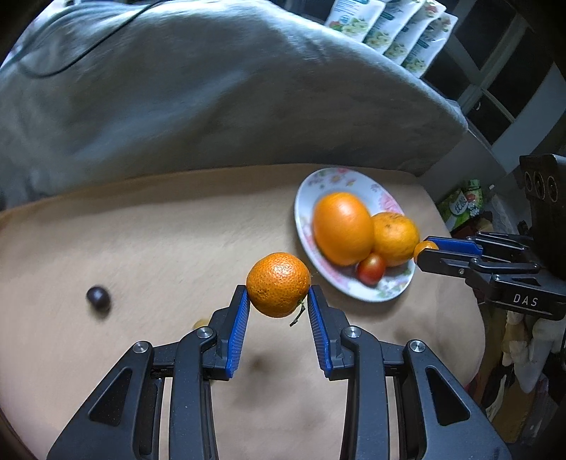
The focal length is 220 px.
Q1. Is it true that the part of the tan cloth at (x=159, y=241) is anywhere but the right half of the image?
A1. yes

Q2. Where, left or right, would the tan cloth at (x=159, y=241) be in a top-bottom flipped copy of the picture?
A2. left

